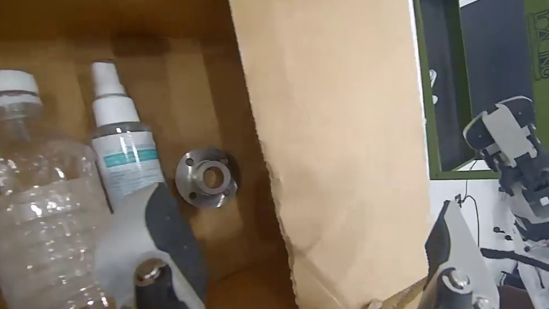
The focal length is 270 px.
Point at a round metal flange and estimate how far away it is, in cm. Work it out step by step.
Location: (202, 190)
Endpoints: (206, 147), (206, 207)
Span in pixels = 207 − 147 = 60 px
True span ≈ 5.6 cm
Depth = focal length × true span / span in pixels = 270 × 5.6 / 60 = 25.2 cm
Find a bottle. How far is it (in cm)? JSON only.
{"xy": [124, 144], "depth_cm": 17.7}
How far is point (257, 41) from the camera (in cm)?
14.5
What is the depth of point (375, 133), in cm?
17.6
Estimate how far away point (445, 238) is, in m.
0.101
